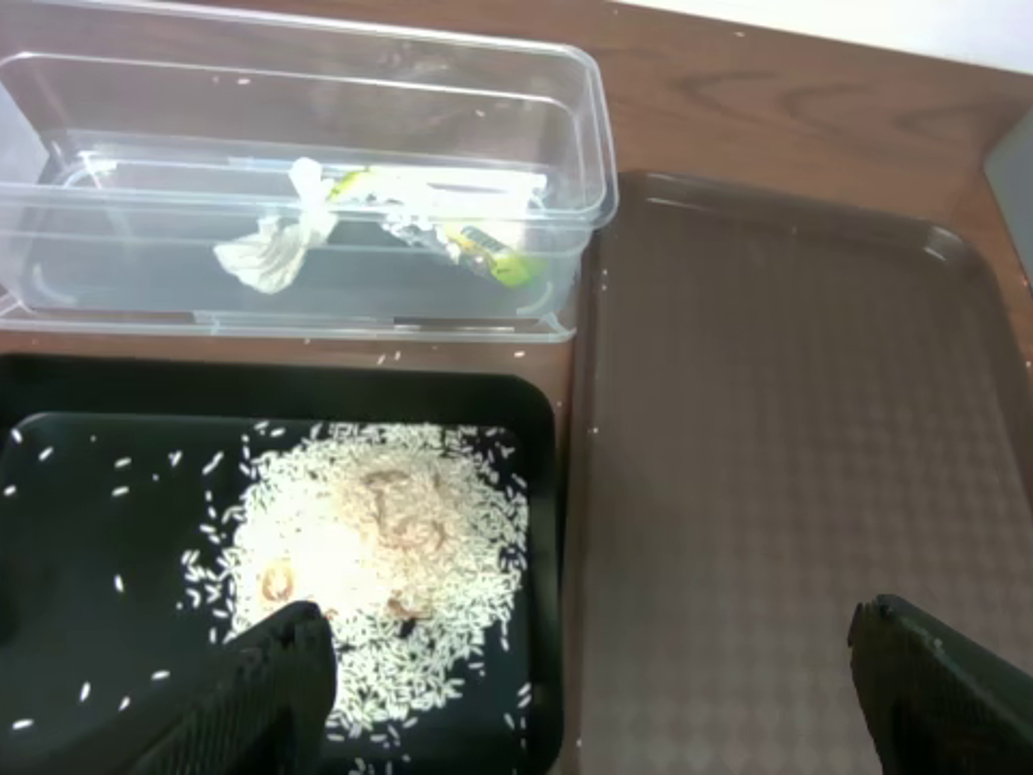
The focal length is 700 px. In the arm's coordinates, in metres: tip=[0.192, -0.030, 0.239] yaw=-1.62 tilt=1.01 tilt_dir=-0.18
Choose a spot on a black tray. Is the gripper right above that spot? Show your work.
Black tray: at (102, 407)
Going straight down, the gripper lands at: (468, 749)
Gap right in the picture ~ -0.194 m
Gap up in the picture ~ 0.145 m
Picture right, in the arm's axes = (cos(yaw), sin(yaw)) = (cos(-1.62), sin(-1.62)) = (-0.049, -0.999)
Picture up, in the arm's axes = (-sin(yaw), cos(yaw)) = (0.999, -0.049)
Move = gap right * picture right + gap up * picture up = -0.194 * (-0.049, -0.999) + 0.145 * (0.999, -0.049) = (0.154, 0.187) m
Target = tip + move = (0.192, -0.030) + (0.154, 0.187) = (0.346, 0.157) m
Distance to move = sqrt(0.154**2 + 0.187**2) = 0.242 m
Lined up (within 0.02 m)? 0.242 >= 0.02, so no
